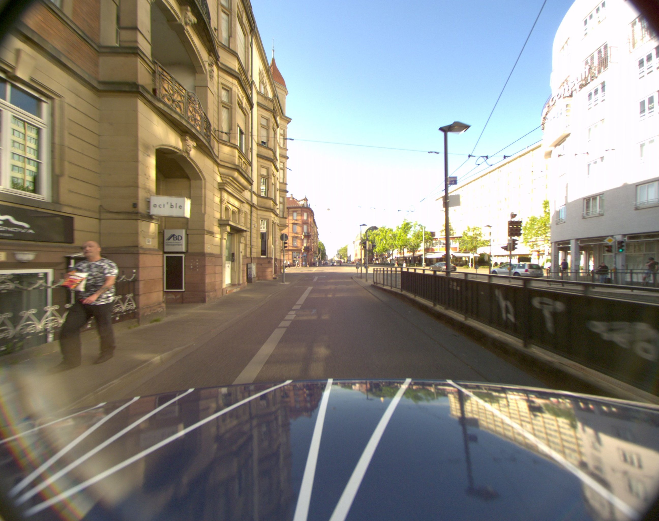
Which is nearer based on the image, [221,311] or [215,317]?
[215,317]

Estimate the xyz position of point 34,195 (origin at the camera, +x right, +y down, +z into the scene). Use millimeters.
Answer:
(-5929, -1350, 4627)

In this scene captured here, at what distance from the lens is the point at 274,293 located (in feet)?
39.0

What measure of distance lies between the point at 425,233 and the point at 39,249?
67237 millimetres

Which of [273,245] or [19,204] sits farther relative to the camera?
[273,245]

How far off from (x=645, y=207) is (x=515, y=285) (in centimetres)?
848

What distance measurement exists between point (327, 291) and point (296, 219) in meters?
54.4

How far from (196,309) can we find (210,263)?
175cm

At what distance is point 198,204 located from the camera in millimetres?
8390

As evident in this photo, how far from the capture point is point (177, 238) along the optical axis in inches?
328

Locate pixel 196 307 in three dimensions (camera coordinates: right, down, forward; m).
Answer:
(-4.81, 1.58, 8.31)

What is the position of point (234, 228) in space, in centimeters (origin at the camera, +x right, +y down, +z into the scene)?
(-422, -154, 1019)

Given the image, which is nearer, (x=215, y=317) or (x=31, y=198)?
(x=31, y=198)

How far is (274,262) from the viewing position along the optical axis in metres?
19.8

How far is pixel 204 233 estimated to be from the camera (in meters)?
8.53

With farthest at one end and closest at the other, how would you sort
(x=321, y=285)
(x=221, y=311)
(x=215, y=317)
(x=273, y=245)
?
(x=273, y=245) → (x=321, y=285) → (x=221, y=311) → (x=215, y=317)

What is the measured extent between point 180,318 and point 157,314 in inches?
40.0

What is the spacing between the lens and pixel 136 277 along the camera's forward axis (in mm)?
5413

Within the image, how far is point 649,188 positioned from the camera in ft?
47.9

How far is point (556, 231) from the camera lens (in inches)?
847

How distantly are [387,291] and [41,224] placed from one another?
423 inches

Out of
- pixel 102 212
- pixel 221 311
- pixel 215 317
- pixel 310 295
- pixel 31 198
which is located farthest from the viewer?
pixel 310 295

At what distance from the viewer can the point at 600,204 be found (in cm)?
1752
